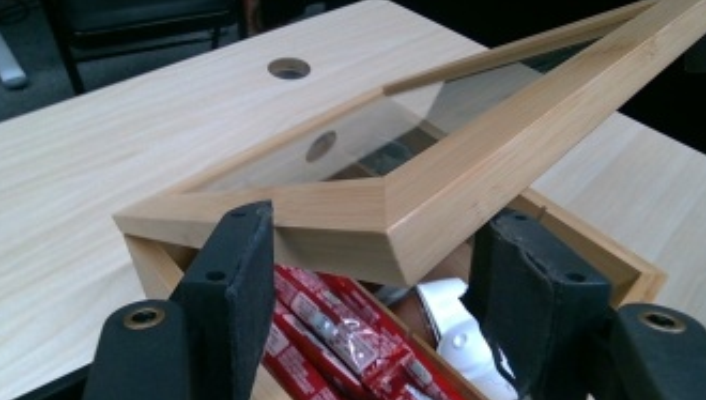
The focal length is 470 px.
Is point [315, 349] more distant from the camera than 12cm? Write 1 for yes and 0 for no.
1
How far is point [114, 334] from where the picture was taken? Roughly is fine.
About 6cm.
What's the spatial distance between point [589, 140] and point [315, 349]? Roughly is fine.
About 41cm.
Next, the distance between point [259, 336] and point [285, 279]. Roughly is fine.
About 17cm.
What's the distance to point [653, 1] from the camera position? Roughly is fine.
About 22cm.
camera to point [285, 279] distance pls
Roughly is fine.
About 25cm.
